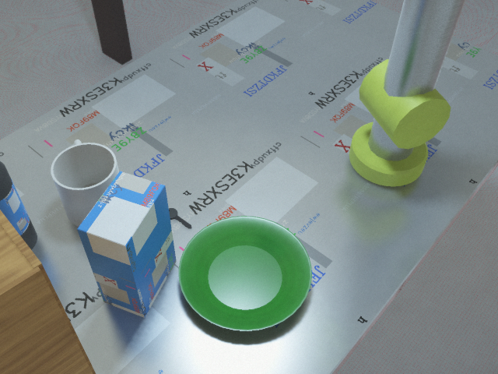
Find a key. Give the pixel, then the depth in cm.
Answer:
(175, 216), 79.7 cm

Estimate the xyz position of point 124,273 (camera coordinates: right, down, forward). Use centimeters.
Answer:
(-14.1, 9.8, 62.0)

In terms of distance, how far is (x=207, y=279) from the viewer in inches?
28.68

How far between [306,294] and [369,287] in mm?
95

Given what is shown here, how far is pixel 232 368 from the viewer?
65.4cm

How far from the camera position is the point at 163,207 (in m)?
0.642

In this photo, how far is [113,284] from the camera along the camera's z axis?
65.4 cm

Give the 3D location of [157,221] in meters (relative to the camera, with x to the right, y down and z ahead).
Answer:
(-0.107, 0.041, 0.639)

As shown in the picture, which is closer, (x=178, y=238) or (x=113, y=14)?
(x=178, y=238)

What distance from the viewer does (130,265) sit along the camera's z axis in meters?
0.600

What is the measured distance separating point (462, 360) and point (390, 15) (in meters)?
0.869

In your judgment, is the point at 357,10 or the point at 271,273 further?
the point at 357,10

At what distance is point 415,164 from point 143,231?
0.444 metres

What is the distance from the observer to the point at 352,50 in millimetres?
1080

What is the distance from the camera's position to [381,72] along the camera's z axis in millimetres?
779

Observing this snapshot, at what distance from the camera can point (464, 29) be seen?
2351mm

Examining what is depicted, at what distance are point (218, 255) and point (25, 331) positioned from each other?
408 millimetres

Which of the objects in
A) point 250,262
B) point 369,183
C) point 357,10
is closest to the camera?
point 250,262

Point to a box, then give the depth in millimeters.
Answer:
(130, 242), 581 millimeters
